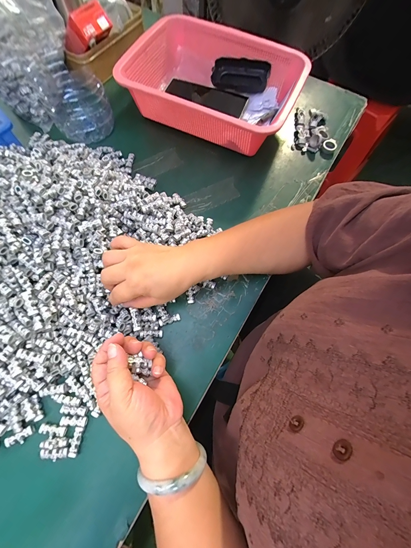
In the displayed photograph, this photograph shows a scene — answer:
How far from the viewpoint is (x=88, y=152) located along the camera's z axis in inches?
16.28

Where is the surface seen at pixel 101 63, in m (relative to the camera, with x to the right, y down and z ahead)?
(-0.210, -0.423, 0.465)

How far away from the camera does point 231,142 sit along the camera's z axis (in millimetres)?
410

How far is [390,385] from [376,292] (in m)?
0.07

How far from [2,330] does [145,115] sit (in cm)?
42.8

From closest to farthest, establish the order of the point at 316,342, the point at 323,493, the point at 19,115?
1. the point at 323,493
2. the point at 316,342
3. the point at 19,115

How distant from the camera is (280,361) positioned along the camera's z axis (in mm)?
236

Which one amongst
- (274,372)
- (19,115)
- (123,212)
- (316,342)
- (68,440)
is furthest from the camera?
(19,115)

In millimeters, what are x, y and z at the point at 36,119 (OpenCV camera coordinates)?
(-321, -294, 438)

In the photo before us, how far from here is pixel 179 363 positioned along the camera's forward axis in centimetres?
30.7

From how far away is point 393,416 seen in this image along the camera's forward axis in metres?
0.15

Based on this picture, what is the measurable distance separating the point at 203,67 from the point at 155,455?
0.66 metres

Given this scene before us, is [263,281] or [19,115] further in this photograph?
[19,115]

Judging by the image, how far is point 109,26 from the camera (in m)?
0.42

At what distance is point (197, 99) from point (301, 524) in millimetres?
637

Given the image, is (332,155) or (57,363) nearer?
(57,363)

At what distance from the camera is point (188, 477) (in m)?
0.21

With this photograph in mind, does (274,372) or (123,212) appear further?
(123,212)

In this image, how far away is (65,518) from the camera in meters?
0.25

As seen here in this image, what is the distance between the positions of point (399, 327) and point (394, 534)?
4.77 inches

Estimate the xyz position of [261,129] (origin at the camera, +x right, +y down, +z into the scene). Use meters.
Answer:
(0.085, -0.220, 0.352)

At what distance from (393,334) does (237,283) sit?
20.0 centimetres

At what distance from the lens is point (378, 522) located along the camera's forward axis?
0.425 ft
